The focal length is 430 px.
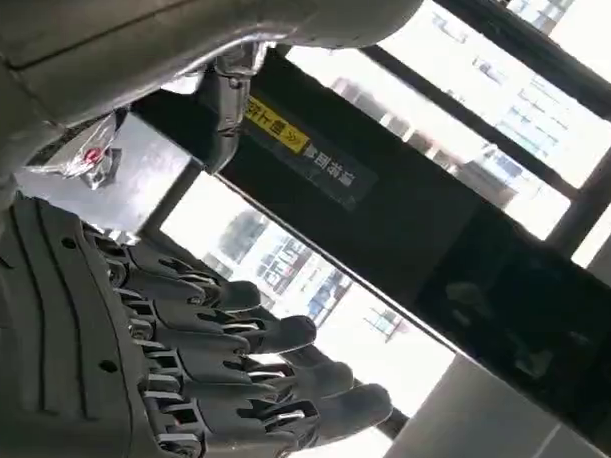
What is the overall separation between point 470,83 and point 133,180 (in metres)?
2.37

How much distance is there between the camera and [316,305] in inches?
112.01

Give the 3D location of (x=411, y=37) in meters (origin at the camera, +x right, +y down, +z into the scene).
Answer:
(0.639, -1.159, 2.633)

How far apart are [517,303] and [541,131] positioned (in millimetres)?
2463

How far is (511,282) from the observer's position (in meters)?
0.48

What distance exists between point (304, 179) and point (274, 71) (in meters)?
0.13

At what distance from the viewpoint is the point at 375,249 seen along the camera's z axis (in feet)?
1.57

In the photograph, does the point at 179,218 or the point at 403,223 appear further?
the point at 179,218

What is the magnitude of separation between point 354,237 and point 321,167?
0.285ft

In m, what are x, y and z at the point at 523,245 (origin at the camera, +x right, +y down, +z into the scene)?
(0.241, 0.018, 0.482)

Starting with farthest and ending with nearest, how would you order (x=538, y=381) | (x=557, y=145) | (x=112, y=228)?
1. (x=557, y=145)
2. (x=112, y=228)
3. (x=538, y=381)

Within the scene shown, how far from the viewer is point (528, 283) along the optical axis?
478 millimetres

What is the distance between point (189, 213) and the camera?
9.460ft

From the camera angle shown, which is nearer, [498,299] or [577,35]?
[498,299]

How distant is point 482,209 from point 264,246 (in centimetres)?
242.5

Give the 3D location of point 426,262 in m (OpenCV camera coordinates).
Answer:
(0.133, 0.037, 0.479)

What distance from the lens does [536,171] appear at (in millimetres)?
2547

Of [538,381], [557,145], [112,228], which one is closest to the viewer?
[538,381]

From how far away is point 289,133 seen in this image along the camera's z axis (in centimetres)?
49.2

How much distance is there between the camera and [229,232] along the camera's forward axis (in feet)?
9.42

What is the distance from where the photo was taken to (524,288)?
1.565 feet

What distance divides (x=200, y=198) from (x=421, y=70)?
1.61 meters

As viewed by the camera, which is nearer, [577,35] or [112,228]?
[112,228]
